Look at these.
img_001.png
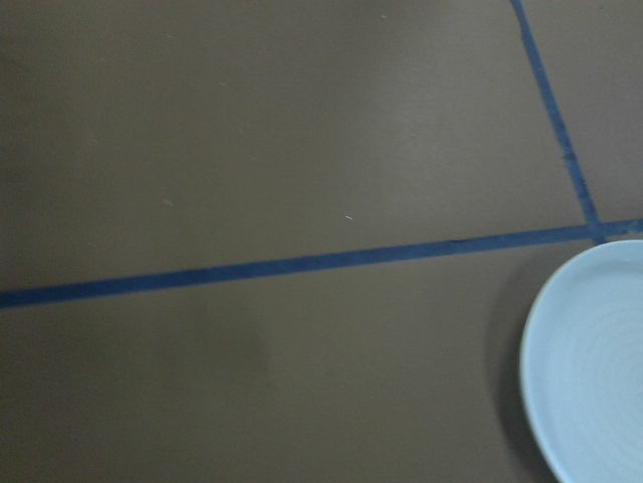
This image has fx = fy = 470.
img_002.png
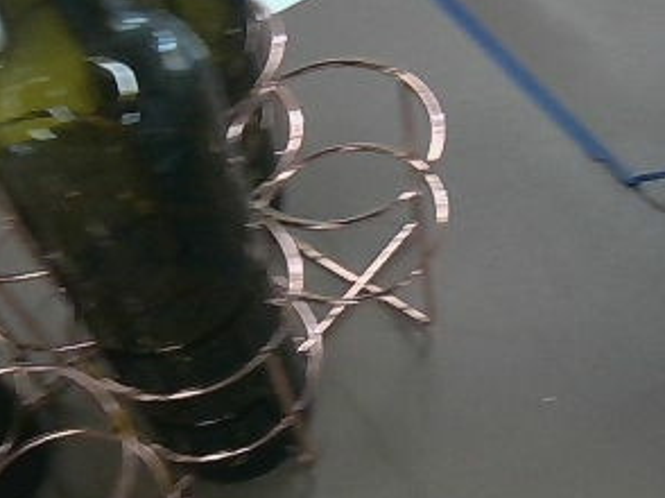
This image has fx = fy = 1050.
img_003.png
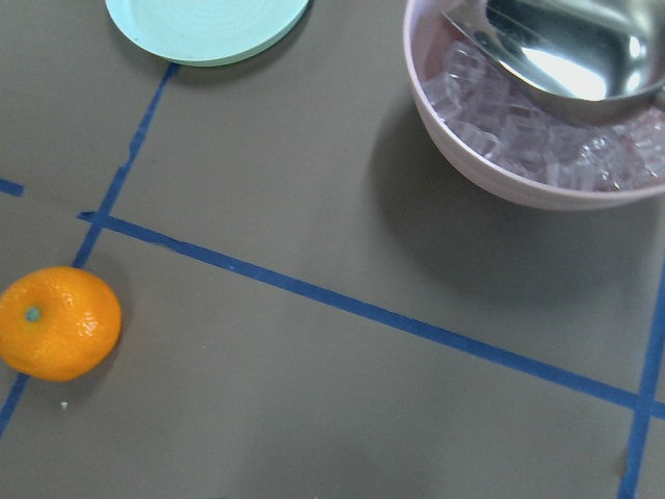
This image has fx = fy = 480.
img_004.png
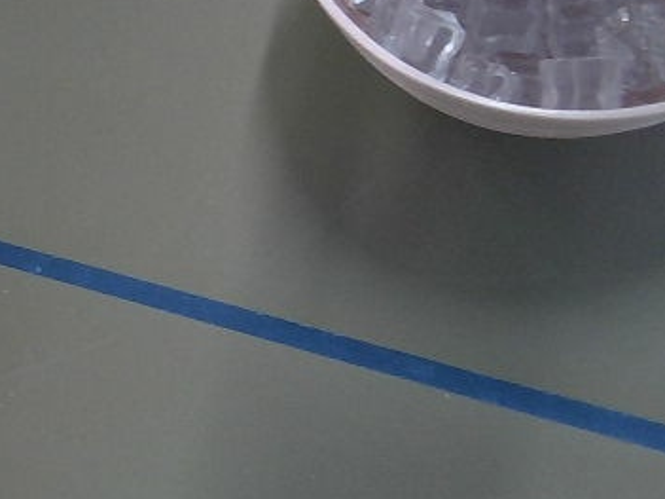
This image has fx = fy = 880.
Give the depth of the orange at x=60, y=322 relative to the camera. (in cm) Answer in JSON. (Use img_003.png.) {"estimate_cm": 30.1}
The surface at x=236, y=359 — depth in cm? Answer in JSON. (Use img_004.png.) {"estimate_cm": 35.9}
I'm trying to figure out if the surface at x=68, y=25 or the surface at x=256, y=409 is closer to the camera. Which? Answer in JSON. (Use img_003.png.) {"estimate": "surface at x=256, y=409"}
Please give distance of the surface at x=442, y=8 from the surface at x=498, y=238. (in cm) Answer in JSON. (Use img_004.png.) {"estimate_cm": 9.4}
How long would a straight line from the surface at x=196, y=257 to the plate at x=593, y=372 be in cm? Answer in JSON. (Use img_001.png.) {"estimate_cm": 26.4}
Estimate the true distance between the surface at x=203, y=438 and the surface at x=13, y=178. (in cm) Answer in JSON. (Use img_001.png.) {"estimate_cm": 19.0}
